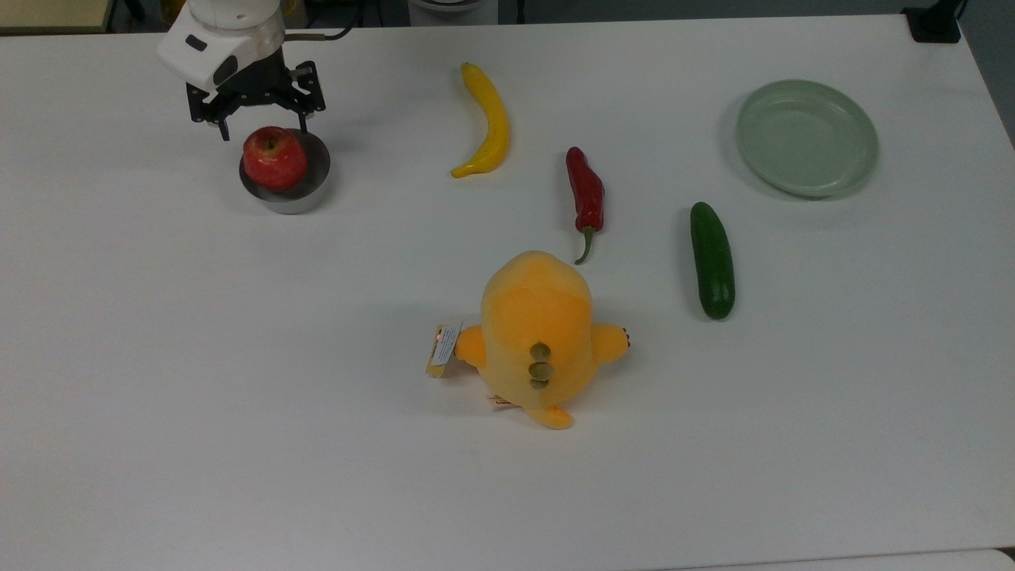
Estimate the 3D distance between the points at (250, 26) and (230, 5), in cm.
2.8
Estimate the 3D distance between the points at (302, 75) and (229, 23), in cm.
14.4
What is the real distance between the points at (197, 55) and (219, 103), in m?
0.148
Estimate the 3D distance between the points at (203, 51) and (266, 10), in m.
0.071
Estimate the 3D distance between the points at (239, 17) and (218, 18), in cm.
1.9
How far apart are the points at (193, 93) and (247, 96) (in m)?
0.056
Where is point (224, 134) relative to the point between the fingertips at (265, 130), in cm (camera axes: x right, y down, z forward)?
-3.9, 1.1, -2.8
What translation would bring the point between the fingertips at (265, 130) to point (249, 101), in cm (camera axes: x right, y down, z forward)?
0.6, -1.9, -7.0
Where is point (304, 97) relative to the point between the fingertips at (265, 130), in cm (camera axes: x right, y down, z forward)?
5.7, -3.3, -3.0
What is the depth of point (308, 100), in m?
0.854
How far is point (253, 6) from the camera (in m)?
0.664
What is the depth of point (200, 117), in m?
0.819
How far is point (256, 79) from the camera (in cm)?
75.3
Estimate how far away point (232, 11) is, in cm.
65.9
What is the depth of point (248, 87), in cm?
75.8
